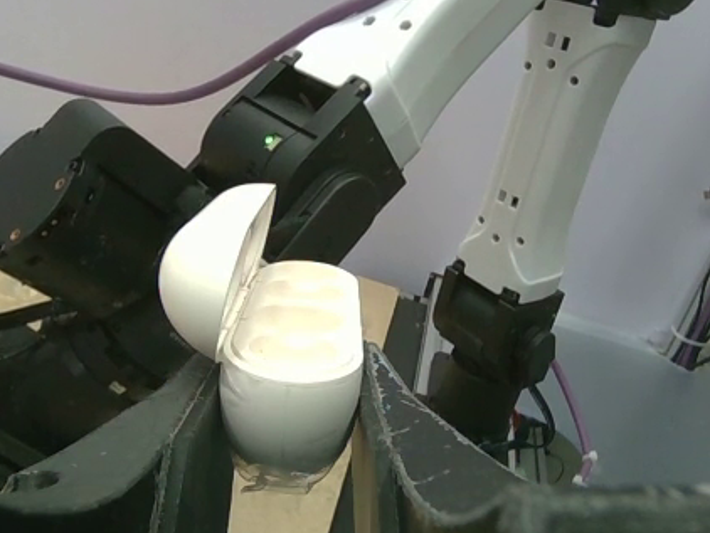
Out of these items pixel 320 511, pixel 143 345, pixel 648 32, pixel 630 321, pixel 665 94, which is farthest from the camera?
pixel 630 321

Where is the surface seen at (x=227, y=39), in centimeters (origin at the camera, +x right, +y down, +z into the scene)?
(-15.0, -26.7, 75.8)

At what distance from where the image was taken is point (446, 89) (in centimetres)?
30.5

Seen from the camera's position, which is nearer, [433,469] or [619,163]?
[433,469]

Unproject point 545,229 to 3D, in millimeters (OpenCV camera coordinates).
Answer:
(128, -25, 445)

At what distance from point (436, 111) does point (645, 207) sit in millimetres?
521

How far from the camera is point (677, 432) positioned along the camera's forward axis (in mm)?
633

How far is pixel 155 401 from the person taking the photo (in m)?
0.103

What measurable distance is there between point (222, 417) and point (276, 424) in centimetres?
1.2

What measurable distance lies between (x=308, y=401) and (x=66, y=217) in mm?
142

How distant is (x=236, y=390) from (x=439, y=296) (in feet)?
1.340

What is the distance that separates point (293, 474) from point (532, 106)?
354 mm

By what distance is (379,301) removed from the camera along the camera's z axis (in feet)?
2.425

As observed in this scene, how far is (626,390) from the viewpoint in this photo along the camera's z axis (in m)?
0.682

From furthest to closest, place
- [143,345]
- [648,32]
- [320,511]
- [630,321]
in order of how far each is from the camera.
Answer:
[630,321] > [320,511] > [648,32] > [143,345]

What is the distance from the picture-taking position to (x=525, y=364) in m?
0.478

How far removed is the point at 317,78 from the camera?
0.282m

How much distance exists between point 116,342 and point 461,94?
570mm

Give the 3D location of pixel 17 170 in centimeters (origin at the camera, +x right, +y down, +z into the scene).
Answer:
(-11.8, -3.3, 22.2)

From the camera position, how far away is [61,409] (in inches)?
10.29

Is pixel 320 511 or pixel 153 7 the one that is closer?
pixel 320 511

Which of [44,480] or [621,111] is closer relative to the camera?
[44,480]

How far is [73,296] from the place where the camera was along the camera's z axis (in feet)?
0.754
